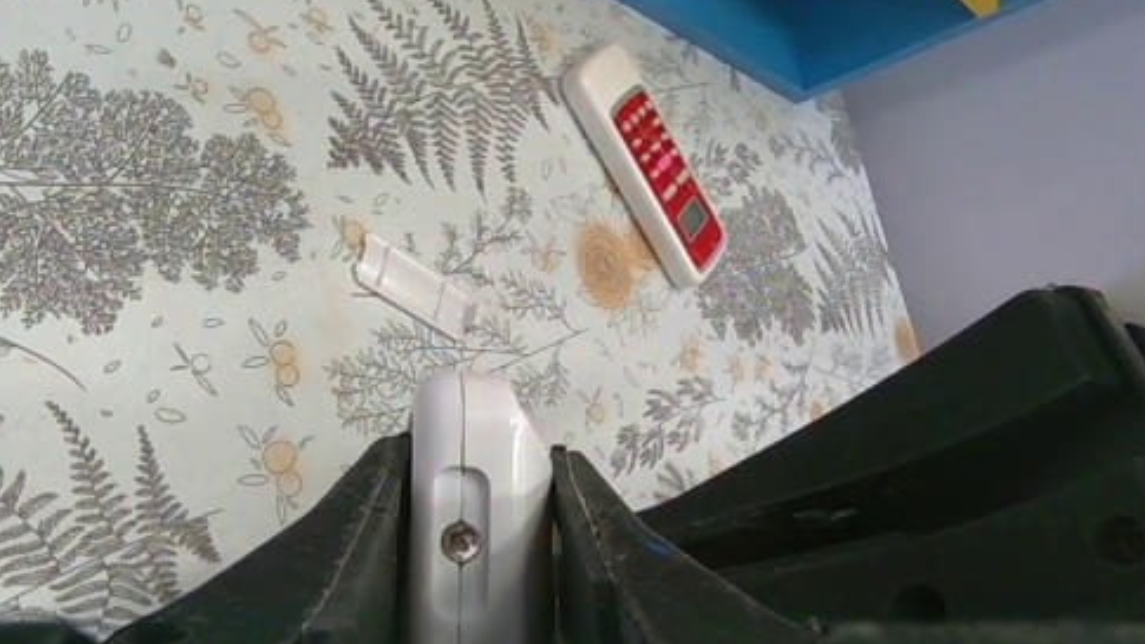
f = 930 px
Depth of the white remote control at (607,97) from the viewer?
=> 47.2 cm.
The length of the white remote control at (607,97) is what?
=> Roughly 13.1 cm at its longest.
